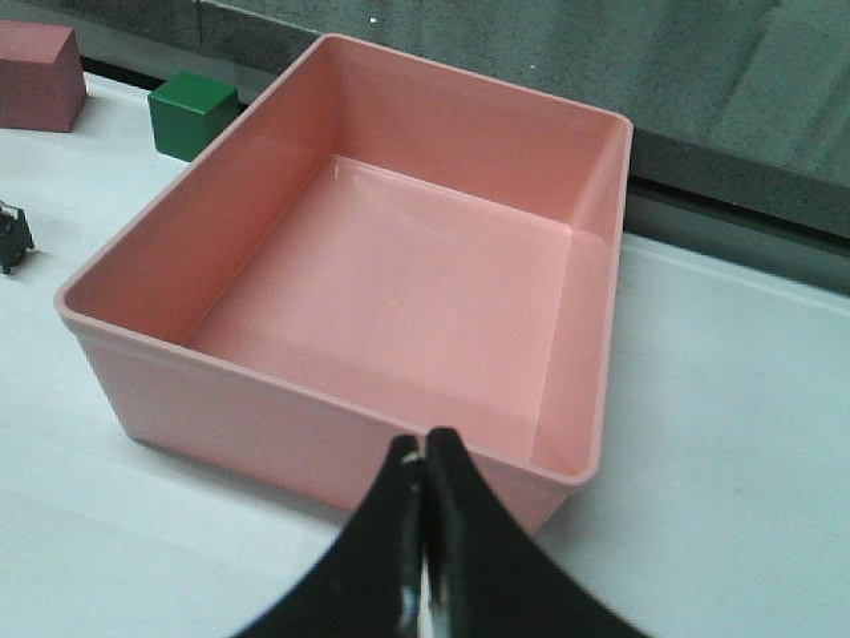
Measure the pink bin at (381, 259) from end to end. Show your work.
Physical size ≈ 23.8 cm
Opposite edges: (139, 214), (608, 347)
Size in pixels = √((608 - 139)² + (347 - 214)²) = 487 px
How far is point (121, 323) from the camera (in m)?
0.33
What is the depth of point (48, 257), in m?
0.43
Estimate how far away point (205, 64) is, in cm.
55.0
